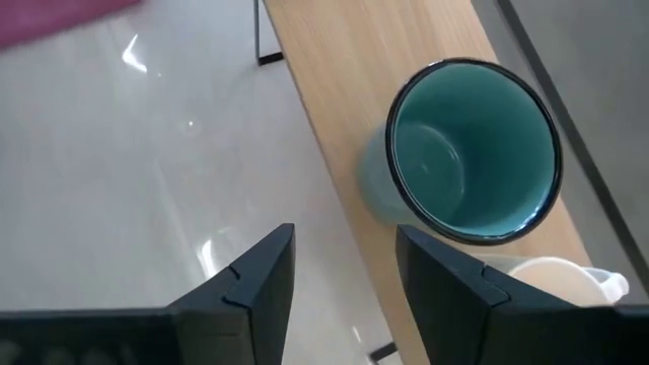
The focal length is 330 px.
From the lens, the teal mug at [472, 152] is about 26.3cm away.
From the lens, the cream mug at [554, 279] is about 20.0cm away.
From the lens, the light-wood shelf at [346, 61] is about 29.0cm away.
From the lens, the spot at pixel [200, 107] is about 41.5cm away.
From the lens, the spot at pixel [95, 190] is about 37.6cm away.
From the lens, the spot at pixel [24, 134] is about 37.4cm away.
